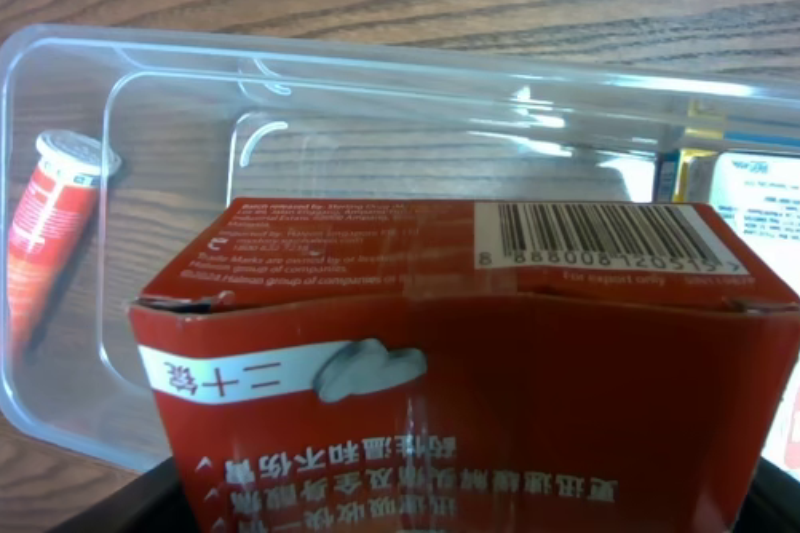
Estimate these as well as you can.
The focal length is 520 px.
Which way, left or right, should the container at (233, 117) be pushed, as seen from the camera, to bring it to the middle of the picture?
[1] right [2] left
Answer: [1]
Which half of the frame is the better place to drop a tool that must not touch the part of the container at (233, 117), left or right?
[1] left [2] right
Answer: [2]
